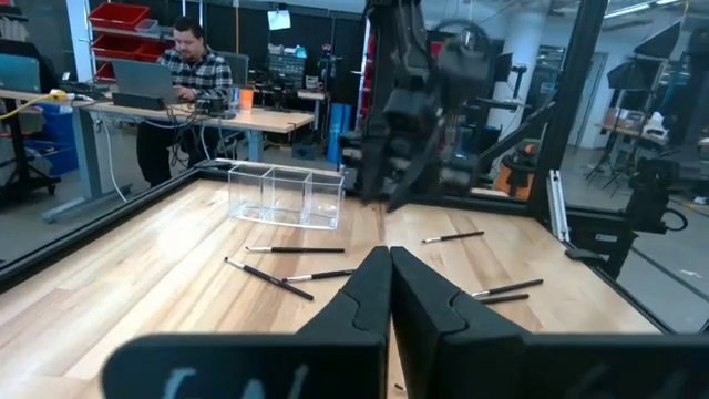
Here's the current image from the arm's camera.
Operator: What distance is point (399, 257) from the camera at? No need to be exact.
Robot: 0.10 m.
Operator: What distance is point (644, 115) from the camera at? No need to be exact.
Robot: 3.92 m.
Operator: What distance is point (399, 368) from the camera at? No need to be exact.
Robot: 0.33 m.
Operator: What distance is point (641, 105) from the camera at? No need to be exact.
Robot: 3.94 m.
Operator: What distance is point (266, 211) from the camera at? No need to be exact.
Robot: 0.64 m.
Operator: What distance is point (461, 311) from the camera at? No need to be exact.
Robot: 0.07 m.
